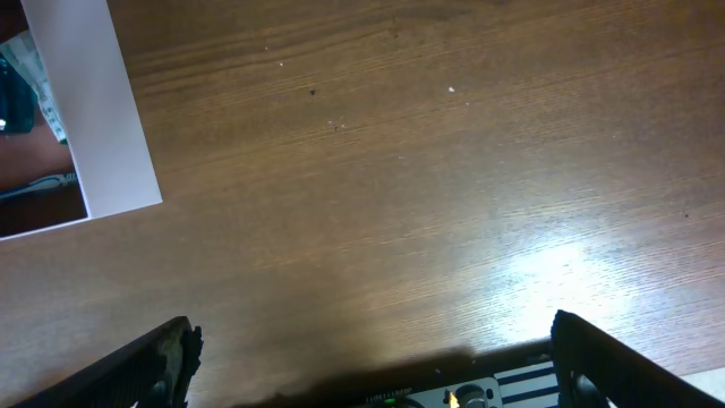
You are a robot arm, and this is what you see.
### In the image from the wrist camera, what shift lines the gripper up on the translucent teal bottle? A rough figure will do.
left by 0.29 metres and up by 0.02 metres

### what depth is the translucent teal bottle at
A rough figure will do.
0.31 metres

